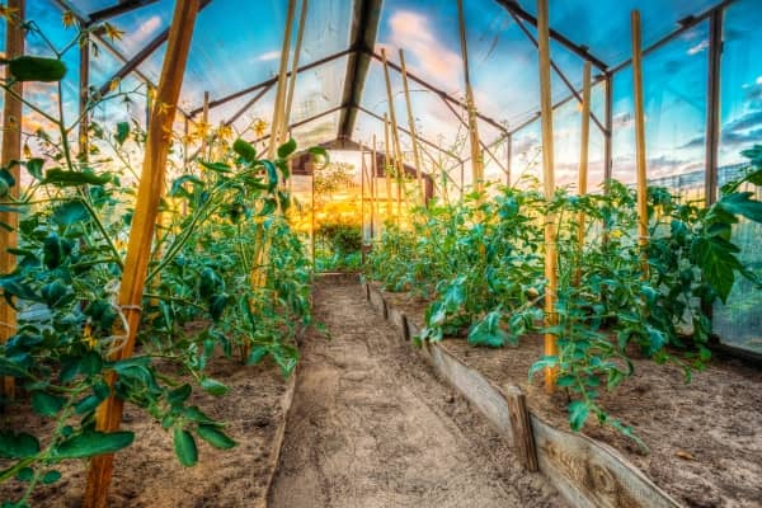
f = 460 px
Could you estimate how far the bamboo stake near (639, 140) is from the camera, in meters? Roughly 2.37 meters from the viewpoint.
